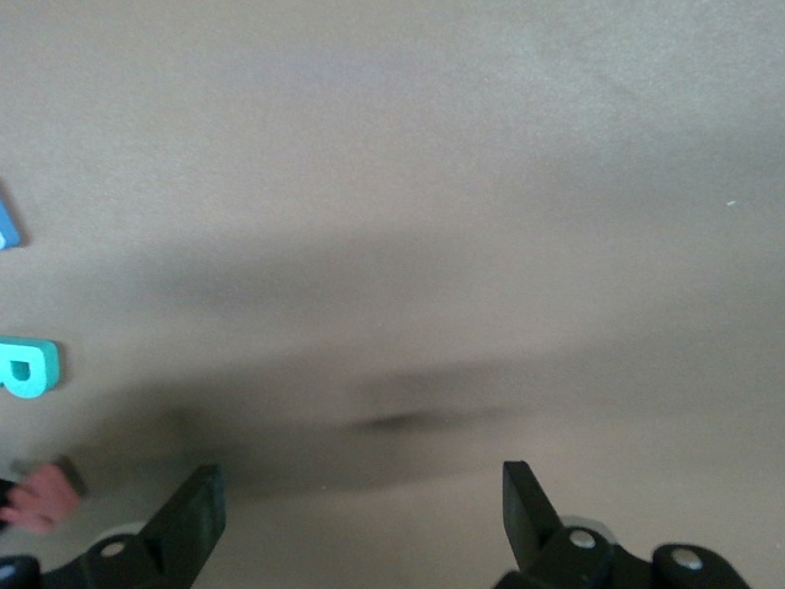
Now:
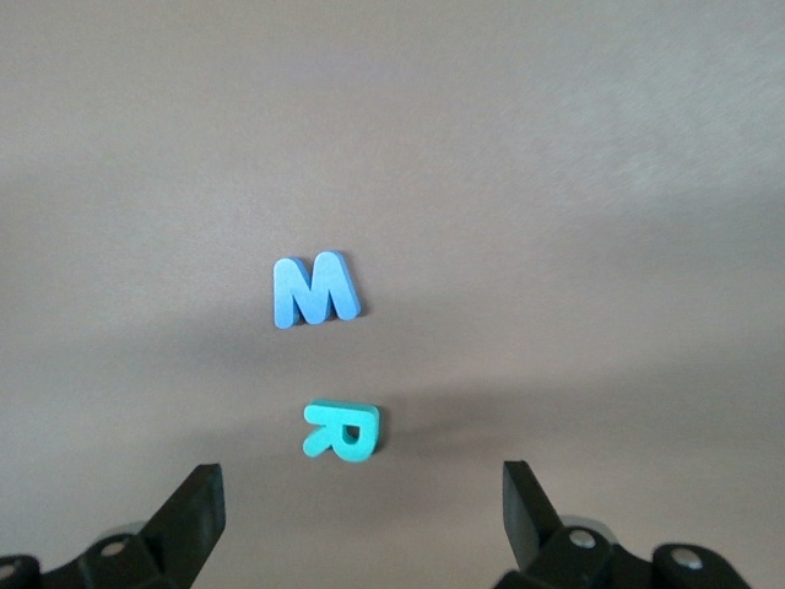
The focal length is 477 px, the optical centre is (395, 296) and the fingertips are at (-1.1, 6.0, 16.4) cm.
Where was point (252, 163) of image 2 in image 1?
out of view
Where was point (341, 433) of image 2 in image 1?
[10, 370]
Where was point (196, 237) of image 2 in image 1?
out of view
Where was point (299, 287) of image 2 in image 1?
out of view
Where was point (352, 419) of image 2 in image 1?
[21, 354]
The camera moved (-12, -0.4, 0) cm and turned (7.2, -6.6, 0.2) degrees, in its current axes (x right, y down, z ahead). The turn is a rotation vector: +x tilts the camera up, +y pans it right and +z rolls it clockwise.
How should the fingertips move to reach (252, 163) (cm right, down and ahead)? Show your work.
In image 1: out of view, so can't triangulate
Depth ≈ 21.6 cm
Right of the camera = (x - centre x) * depth / focal length = (252 - 395) * 21.6 / 477 = -6.5 cm
Down from the camera = (y - centre y) * depth / focal length = (163 - 296) * 21.6 / 477 = -6.0 cm
From the fingertips = (right, down, depth) - fingertips = (-6.5, -6.0, 21.6) - (-1.1, 6.0, 16.4) = (-5.4, -12.0, 5.2) cm
Would closing now pinch that exact spot? no
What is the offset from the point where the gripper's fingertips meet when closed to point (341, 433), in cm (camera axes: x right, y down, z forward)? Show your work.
In image 1: (10, 370)
Lens distortion: small
Without the rotation = (10, 370) rotated by (-7.2, 6.6, -0.2) degrees = (85, 426)
Parallax in x = 85 - 341 = -256 px
Pixels from centre = 85 - 395 = -310 px
Depth = (focal length * move right - pixels from centre * move ahead) / parallax = (477 * (-12) - (-310) * 0) / (-256) = (-5724 - 0) / (-256) = -5724 / (-256) = 22.4 cm
Right of the camera = (x - centre x) * depth / focal length = (341 - 395) * 22.4 / 477 = -2.5 cm
Down from the camera = (y - centre y) * depth / focal length = (433 - 296) * 22.4 / 477 = 6.4 cm
From the fingertips = (right, down, depth) - fingertips = (-2.5, 6.4, 22.4) - (-1.1, 6.0, 16.4) = (-1.4, 0.4, 6.0) cm
Would closing now pinch that exact spot? no
